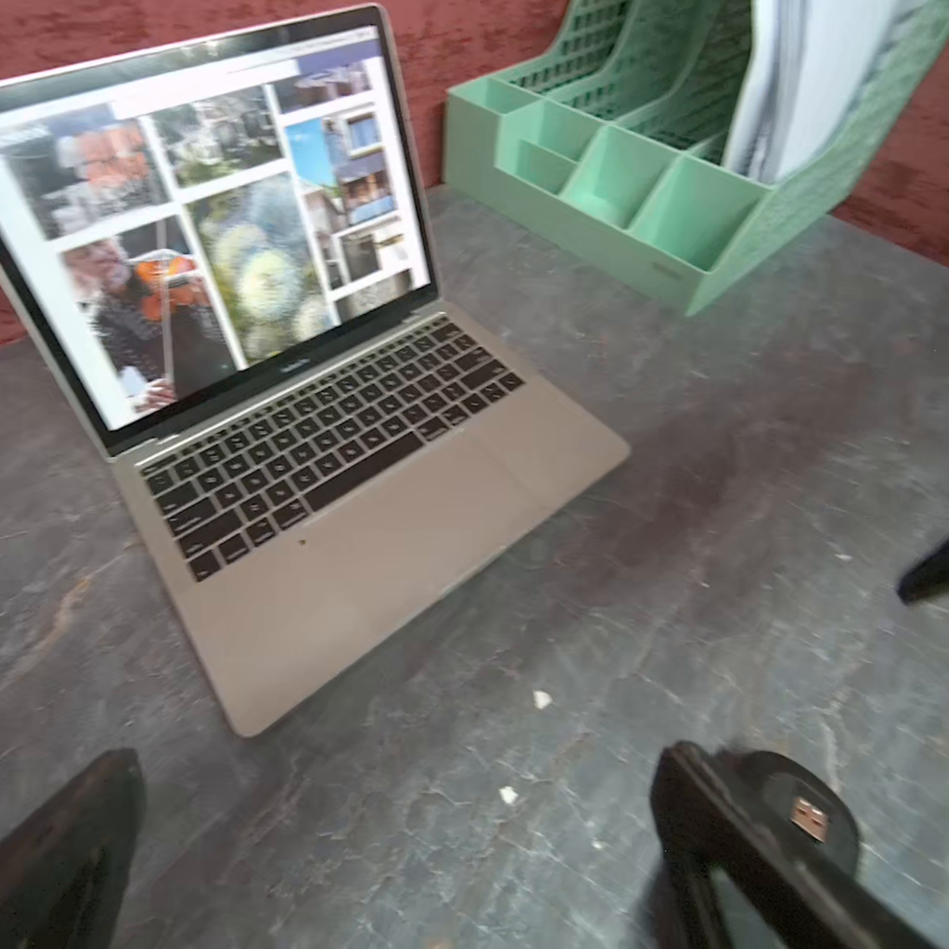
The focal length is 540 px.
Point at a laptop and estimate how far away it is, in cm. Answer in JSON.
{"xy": [184, 191], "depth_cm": 35.3}
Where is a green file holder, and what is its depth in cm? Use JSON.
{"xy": [587, 138], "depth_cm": 52.8}
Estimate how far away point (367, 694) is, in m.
0.290
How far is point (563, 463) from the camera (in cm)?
37.6
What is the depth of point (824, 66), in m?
0.429
